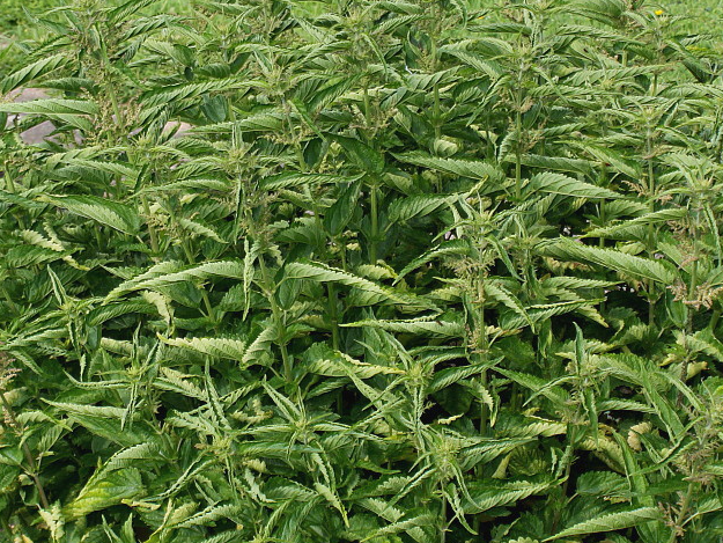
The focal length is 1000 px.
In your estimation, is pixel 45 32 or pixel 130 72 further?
pixel 45 32

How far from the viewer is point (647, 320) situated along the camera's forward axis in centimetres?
259

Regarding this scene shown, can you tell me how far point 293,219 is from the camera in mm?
2589

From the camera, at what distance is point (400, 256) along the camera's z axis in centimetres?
261

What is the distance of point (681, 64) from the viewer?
2812 mm

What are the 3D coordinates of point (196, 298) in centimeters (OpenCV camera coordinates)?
(-39, 6, 237)

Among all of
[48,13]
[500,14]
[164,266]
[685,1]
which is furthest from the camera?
[685,1]

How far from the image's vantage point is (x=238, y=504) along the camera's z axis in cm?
206

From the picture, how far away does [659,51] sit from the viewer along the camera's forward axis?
2.65 m

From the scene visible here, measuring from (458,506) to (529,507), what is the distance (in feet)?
2.09

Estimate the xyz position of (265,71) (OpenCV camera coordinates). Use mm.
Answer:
(-201, -418, 2078)

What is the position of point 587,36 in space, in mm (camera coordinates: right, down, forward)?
(598, -623, 2658)

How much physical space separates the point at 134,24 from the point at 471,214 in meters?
1.16

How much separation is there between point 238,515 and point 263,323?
0.43m

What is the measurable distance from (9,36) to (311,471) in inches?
186

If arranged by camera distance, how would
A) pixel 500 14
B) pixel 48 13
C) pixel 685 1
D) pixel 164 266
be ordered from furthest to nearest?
pixel 685 1 → pixel 500 14 → pixel 48 13 → pixel 164 266

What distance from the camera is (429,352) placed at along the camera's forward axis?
2246 mm

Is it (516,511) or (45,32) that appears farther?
(45,32)

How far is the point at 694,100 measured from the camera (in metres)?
2.54

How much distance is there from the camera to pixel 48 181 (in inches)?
103

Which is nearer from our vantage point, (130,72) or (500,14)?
(130,72)

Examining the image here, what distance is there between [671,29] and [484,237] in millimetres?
1209

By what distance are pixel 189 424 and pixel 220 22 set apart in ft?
3.40
